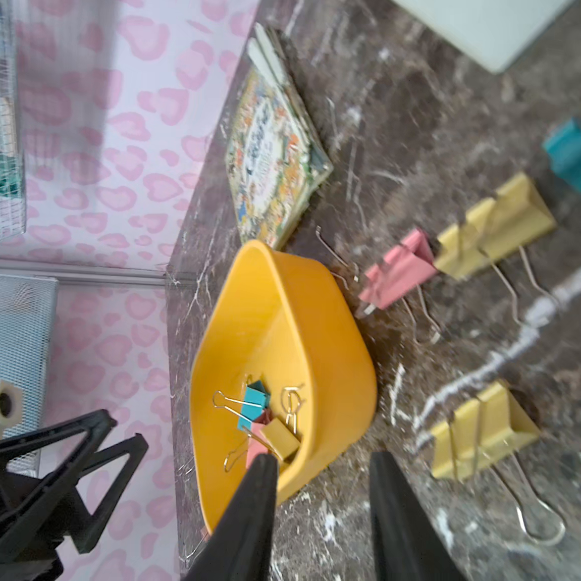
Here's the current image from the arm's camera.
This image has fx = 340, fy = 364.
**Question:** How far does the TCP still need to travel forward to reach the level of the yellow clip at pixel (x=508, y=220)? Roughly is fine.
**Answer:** 0.08 m

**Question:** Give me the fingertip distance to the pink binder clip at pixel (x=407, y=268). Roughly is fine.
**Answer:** 0.13 m

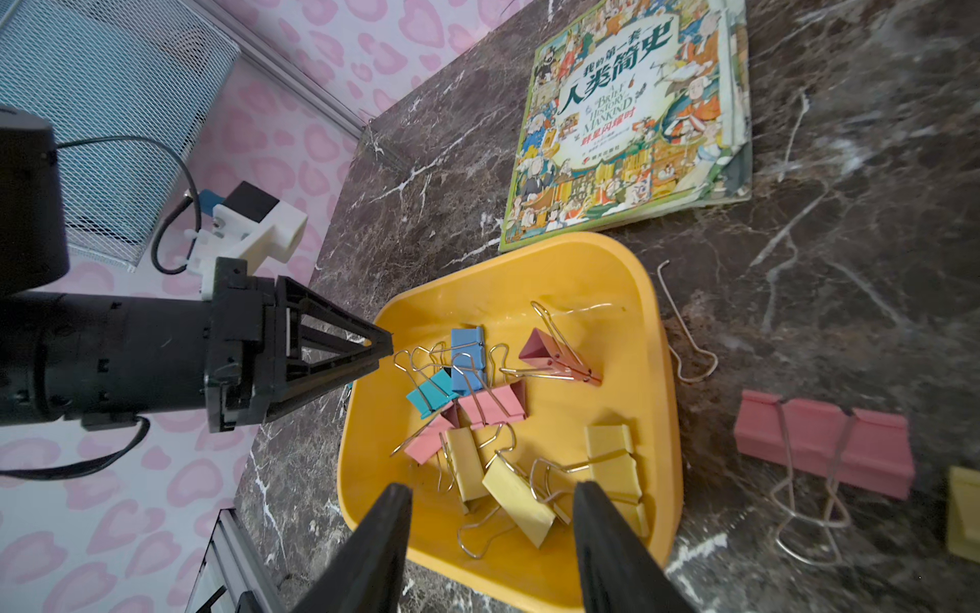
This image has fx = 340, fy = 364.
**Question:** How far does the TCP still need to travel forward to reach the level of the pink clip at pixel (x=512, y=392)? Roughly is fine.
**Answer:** 0.13 m

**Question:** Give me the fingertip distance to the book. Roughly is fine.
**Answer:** 0.24 m

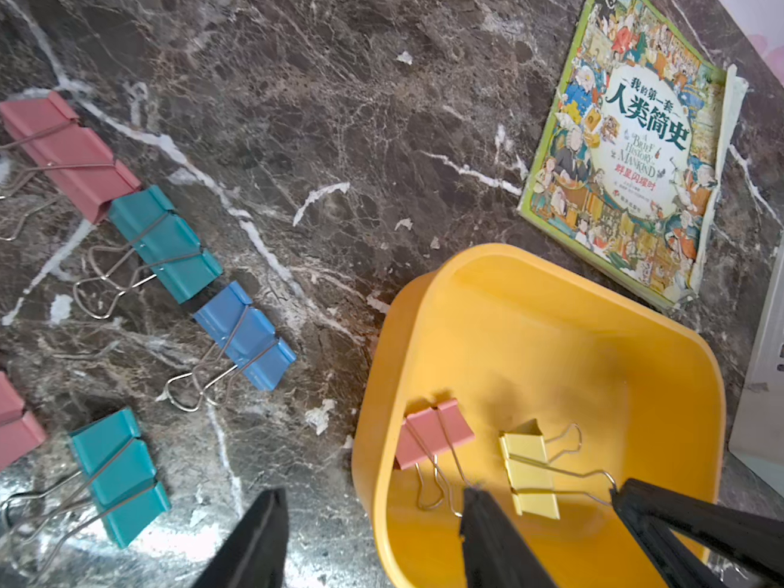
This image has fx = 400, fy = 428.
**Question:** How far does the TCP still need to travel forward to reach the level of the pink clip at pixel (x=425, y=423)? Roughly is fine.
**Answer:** 0.11 m

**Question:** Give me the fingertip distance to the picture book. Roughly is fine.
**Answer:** 0.33 m

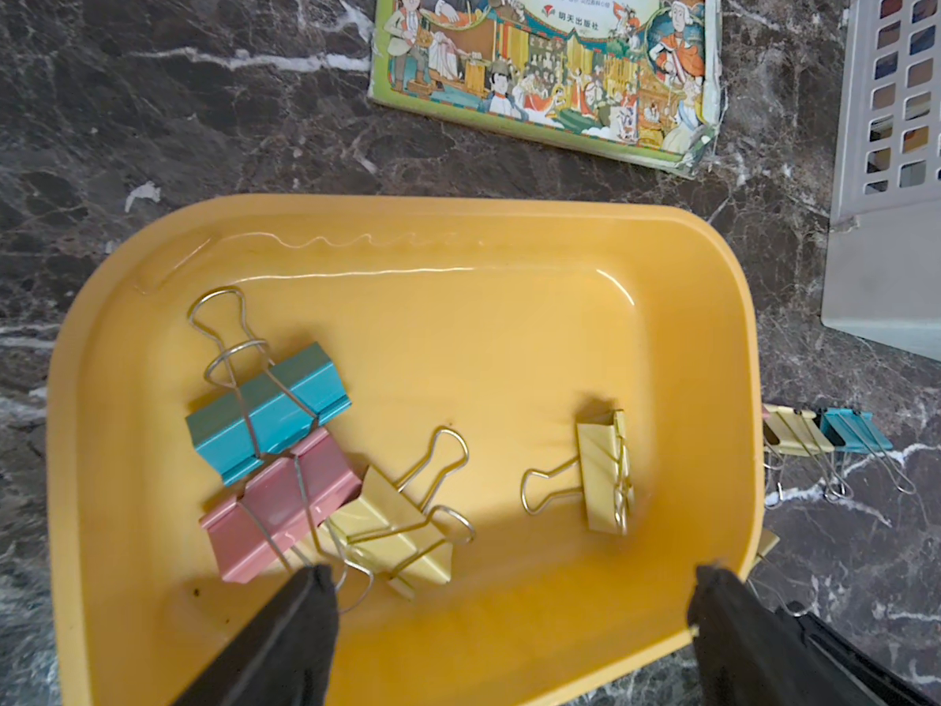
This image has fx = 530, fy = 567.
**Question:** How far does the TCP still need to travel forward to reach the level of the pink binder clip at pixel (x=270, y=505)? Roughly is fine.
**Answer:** 0.07 m

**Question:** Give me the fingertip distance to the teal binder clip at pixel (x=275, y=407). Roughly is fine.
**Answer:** 0.13 m

